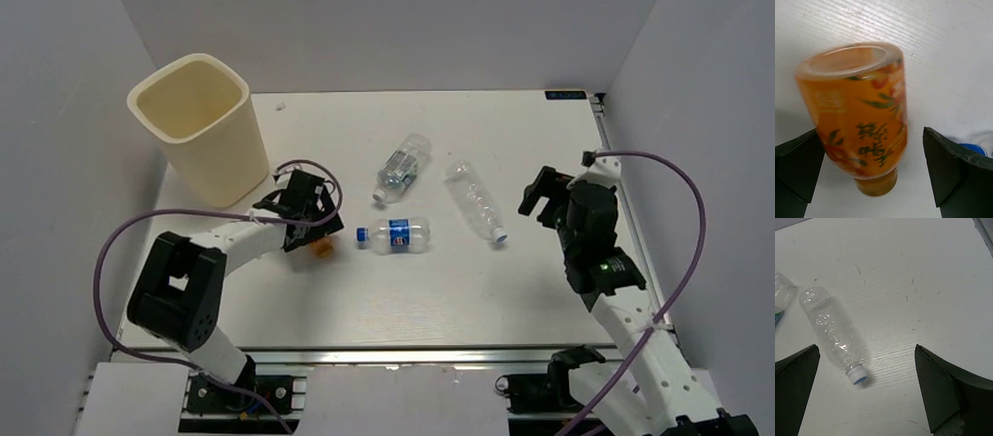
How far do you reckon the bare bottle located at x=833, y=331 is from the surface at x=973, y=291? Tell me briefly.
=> Straight line: 287 mm.
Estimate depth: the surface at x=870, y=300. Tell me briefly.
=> 384 mm.
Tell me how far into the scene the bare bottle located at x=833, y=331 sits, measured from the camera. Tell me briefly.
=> Looks like 359 mm.
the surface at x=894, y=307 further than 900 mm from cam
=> no
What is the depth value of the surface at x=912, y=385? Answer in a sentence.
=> It's about 314 mm away.
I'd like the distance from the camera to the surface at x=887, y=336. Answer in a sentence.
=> I'd say 351 mm.
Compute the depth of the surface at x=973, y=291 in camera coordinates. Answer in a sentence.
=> The depth is 354 mm.
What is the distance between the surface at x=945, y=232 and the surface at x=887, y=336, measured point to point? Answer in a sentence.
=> That's roughly 275 mm.
